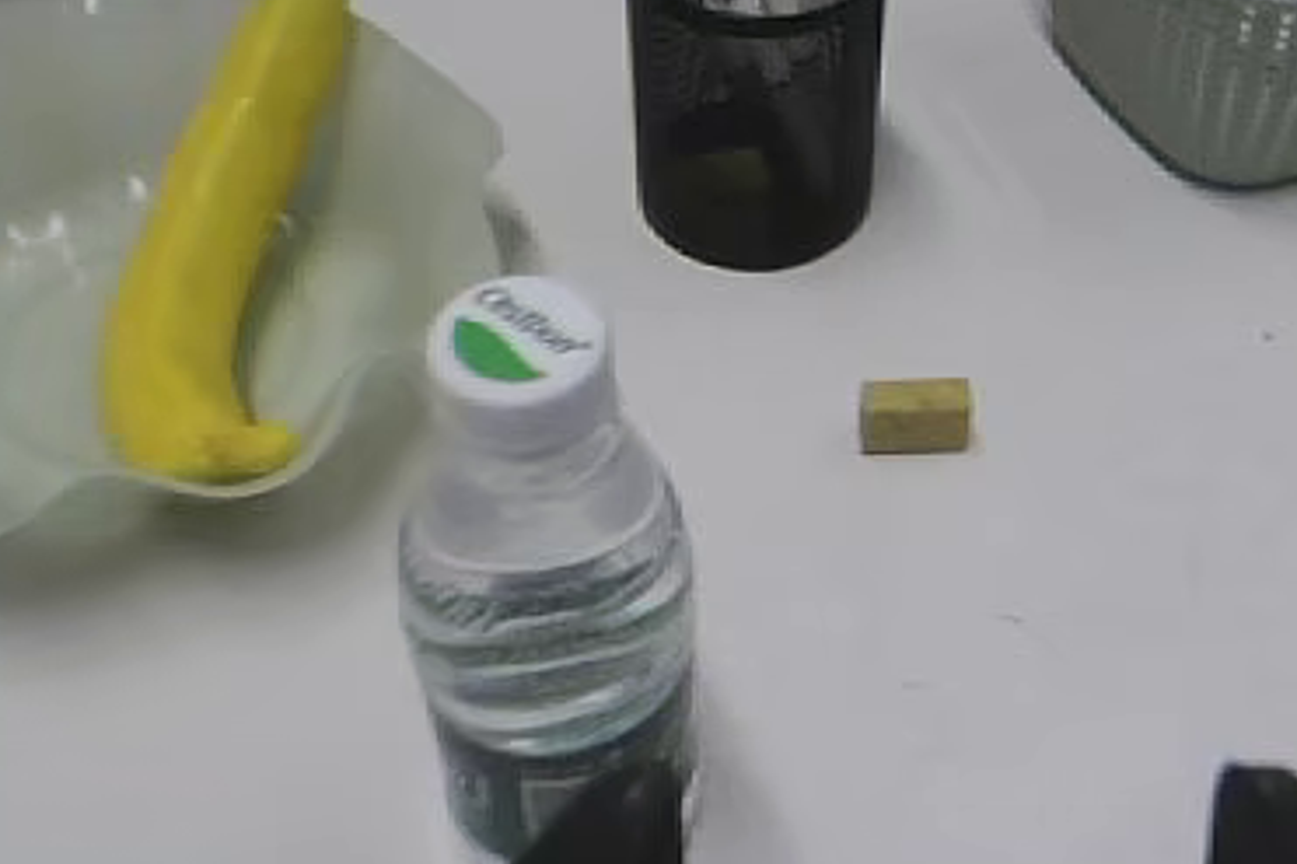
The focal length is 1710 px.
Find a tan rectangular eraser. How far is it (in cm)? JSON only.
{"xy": [914, 418], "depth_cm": 49.2}
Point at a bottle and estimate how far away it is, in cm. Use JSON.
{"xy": [540, 543], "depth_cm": 31.7}
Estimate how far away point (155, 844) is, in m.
0.415
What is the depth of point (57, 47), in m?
0.535
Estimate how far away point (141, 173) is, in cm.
54.9
